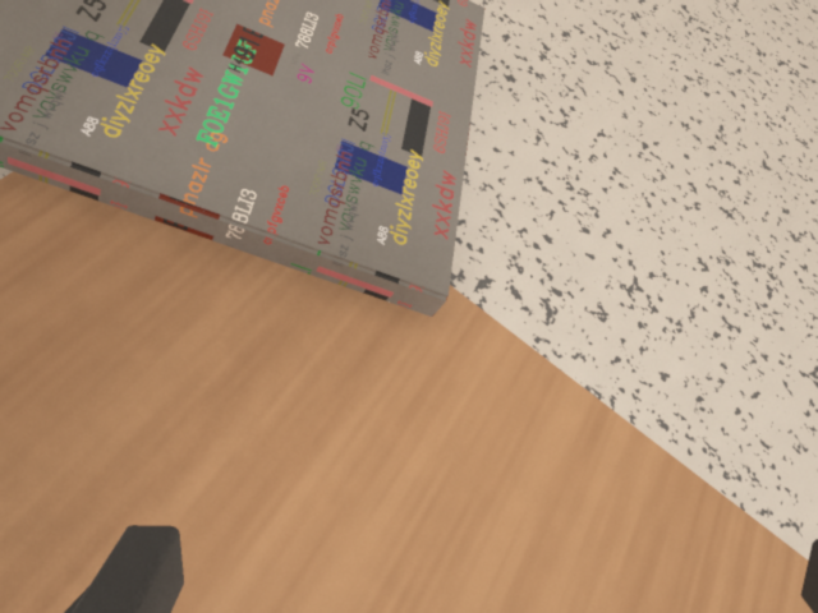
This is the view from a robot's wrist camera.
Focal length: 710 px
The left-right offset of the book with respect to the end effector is 5.0 centimeters to the left.
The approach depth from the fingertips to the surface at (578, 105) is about 20.8 centimeters.
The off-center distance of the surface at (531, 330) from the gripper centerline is 2.5 centimeters to the right.
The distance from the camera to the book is 18.5 centimeters.
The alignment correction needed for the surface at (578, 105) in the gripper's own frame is 5.3 centimeters to the right and 4.3 centimeters up.
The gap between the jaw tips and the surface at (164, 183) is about 12.3 centimeters.
